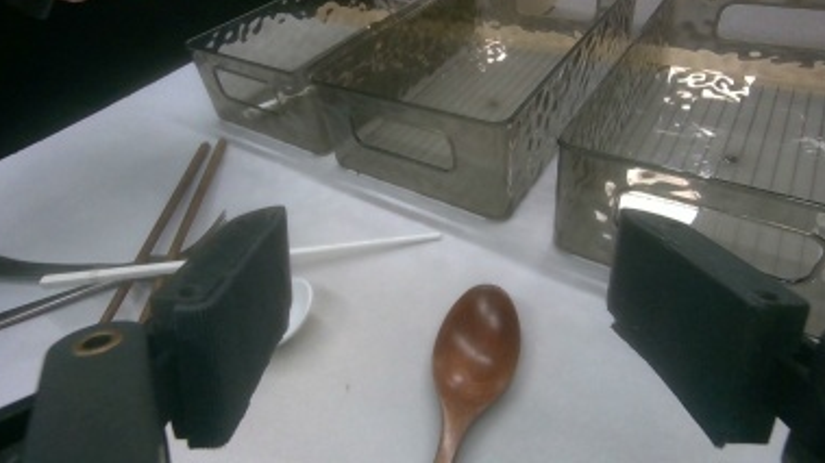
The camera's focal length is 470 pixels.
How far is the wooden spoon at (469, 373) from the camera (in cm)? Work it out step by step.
True size ≈ 3.9 cm
Edge pixels: (432, 373), (514, 373)
Size in pixels = 514 − 432 = 82 px
Distance = focal length × true size ÷ size in pixels = 470 × 3.9 ÷ 82 = 22.4 cm
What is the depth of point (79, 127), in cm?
49.6
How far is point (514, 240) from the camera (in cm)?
29.5
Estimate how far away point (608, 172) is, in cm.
22.9
